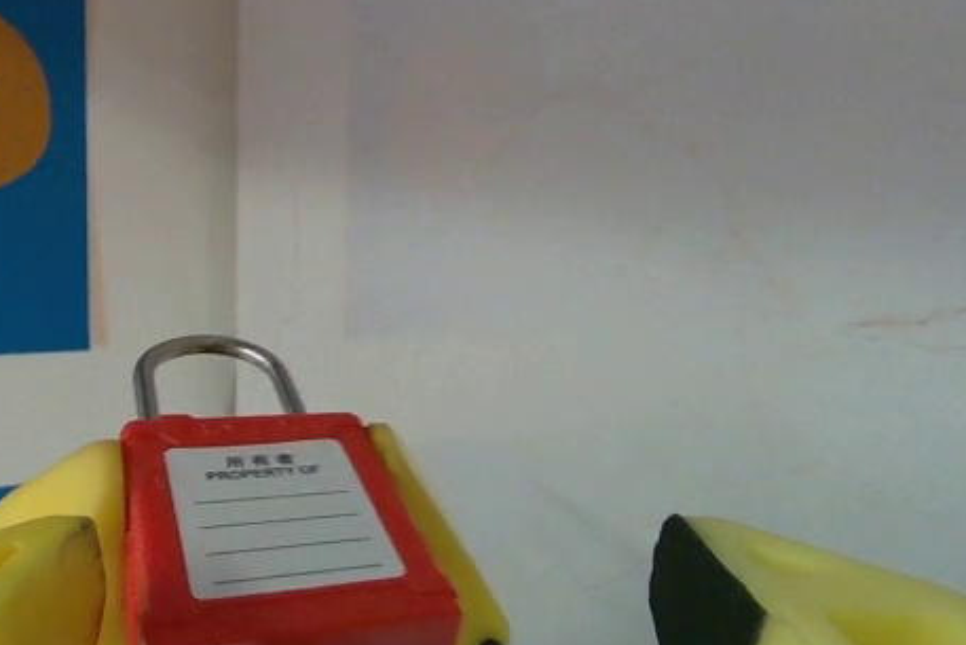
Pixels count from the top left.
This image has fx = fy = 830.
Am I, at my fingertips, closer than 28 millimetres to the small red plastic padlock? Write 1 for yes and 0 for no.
1
